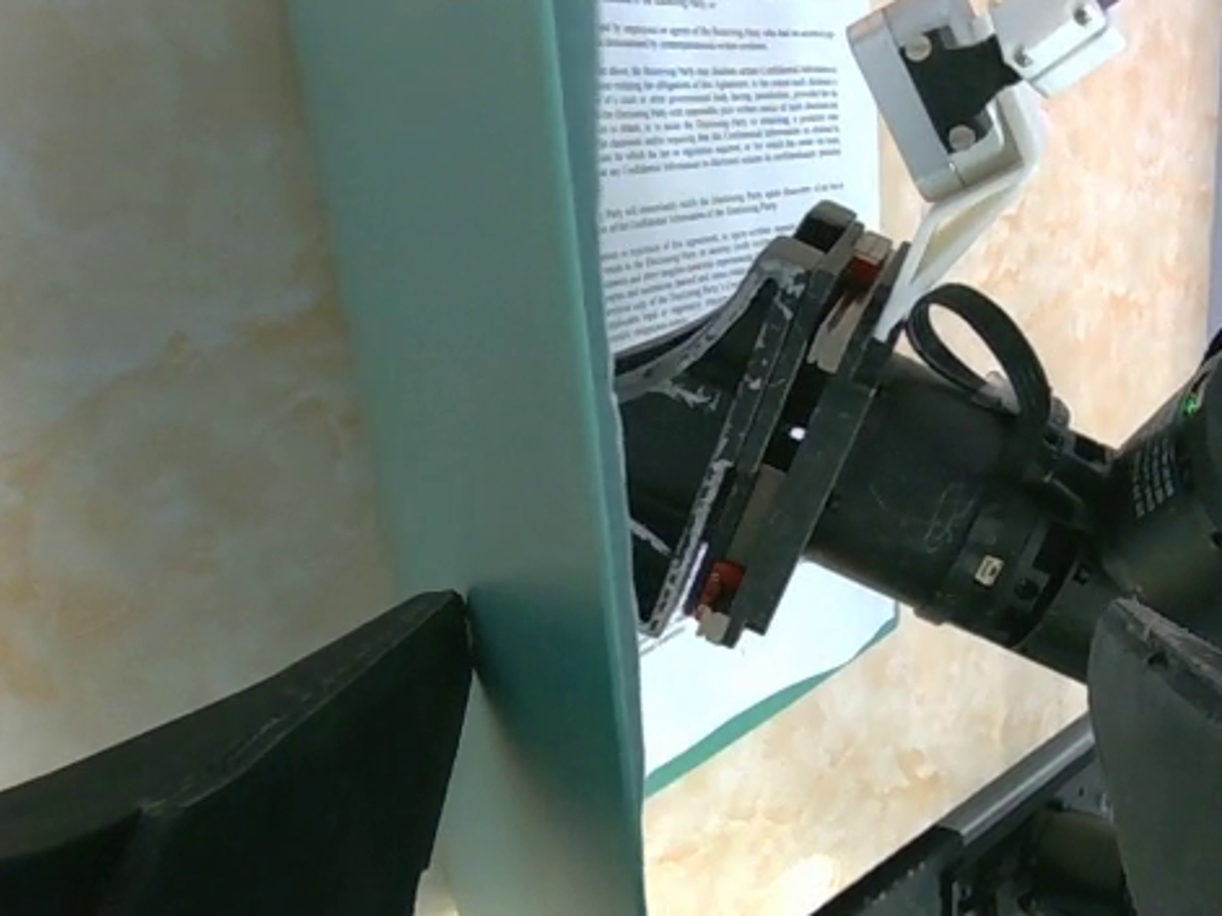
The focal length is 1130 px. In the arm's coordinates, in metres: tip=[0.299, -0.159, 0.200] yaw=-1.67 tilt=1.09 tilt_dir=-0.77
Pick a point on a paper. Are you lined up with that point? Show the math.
Paper: pixel (738, 125)
Where the gripper would land if lowered vertically: (177, 512)
Offset right in the image: about 0.194 m
Offset up in the image: about 0.122 m
Image right, in the arm's axes = (cos(yaw), sin(yaw)) = (cos(-1.67), sin(-1.67)) = (-0.099, -0.995)
Image up, in the arm's axes = (-sin(yaw), cos(yaw)) = (0.995, -0.099)
Move = offset right * image right + offset up * image up = 0.194 * (-0.099, -0.995) + 0.122 * (0.995, -0.099) = (0.102, -0.205) m
Goal = tip + move = (0.299, -0.159) + (0.102, -0.205) = (0.401, -0.364) m
Length of the move = sqrt(0.102^2 + (-0.205)^2) = 0.229 m
Lined up (within 0.02 m)? 0.229 >= 0.02, so no
